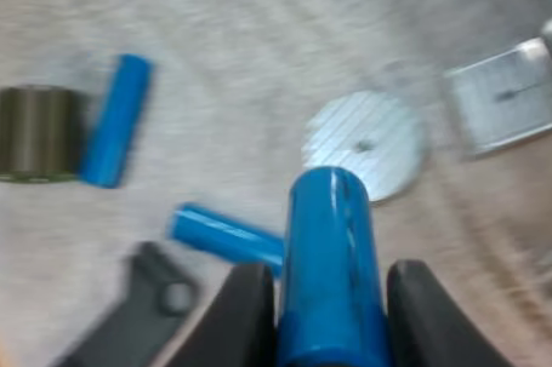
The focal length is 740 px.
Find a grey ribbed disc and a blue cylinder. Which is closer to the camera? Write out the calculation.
Grey ribbed disc: at (369, 133), depth ≈ 32.1 cm
Blue cylinder: at (334, 321), depth ≈ 9.5 cm
Depths: 9.5 < 32.1
Answer: blue cylinder
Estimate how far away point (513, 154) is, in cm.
33.9
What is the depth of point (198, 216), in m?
0.337
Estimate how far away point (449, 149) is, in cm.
34.2
